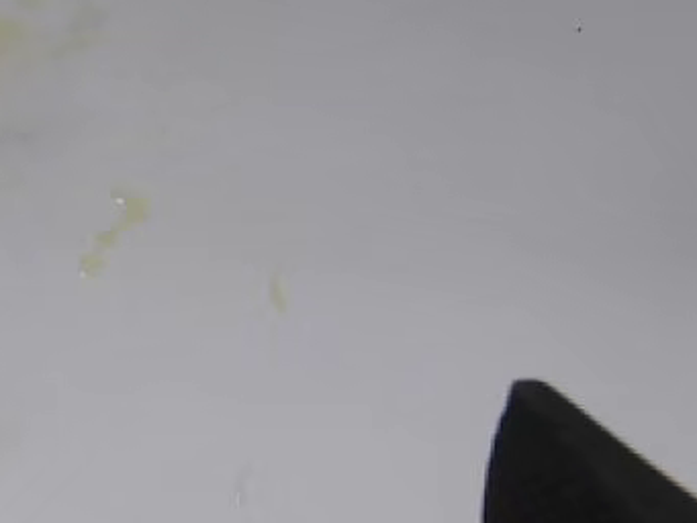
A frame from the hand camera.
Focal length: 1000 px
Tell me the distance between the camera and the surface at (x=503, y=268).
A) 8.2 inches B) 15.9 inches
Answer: B) 15.9 inches
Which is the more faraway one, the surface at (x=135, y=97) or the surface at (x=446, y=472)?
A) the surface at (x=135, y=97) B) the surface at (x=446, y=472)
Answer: A) the surface at (x=135, y=97)
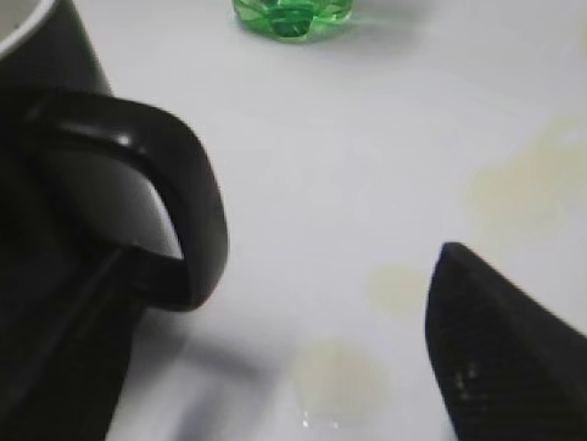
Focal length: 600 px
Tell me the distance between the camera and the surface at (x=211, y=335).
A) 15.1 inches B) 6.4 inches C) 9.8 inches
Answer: B) 6.4 inches
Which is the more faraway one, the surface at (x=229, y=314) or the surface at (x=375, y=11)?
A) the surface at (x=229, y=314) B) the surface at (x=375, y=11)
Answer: B) the surface at (x=375, y=11)
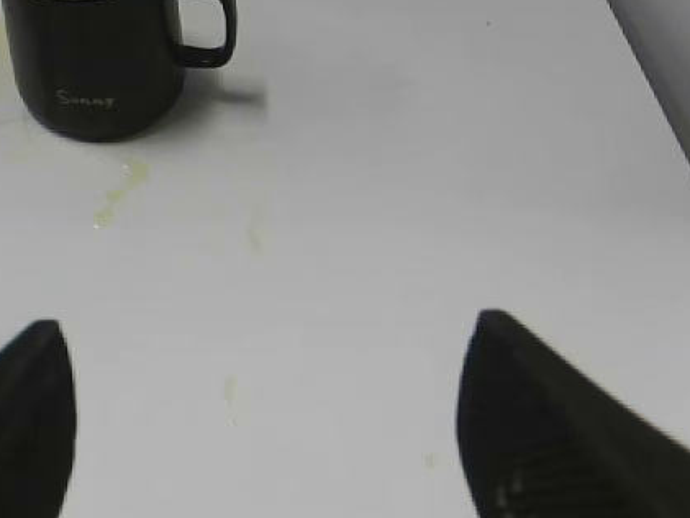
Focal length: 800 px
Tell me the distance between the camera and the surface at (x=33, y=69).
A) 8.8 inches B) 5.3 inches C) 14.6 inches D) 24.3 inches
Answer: C) 14.6 inches
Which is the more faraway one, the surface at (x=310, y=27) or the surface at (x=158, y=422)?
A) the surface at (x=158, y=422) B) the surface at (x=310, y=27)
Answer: B) the surface at (x=310, y=27)
